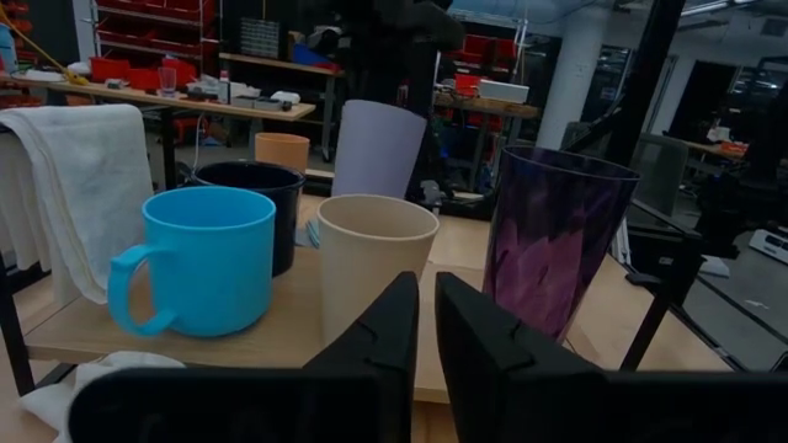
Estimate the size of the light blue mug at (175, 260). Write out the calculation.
Actual size ≈ 10.0 cm
Edge pixels: (115, 257), (271, 265)
Apparent size = √((271 − 115)² + (265 − 257)²) = 156 px
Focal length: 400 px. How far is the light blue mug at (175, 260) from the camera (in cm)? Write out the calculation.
Distance from the camera = focal length × actual size / apparent size = 400 × 10.0 / 156 = 25.6 cm
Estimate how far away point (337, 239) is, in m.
0.24
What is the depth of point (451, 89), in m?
2.65
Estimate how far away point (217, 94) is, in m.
2.52
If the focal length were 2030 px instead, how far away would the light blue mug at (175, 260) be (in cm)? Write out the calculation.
Distance from the camera = focal length × actual size / apparent size = 2030 × 10.0 / 156 = 130.1 cm
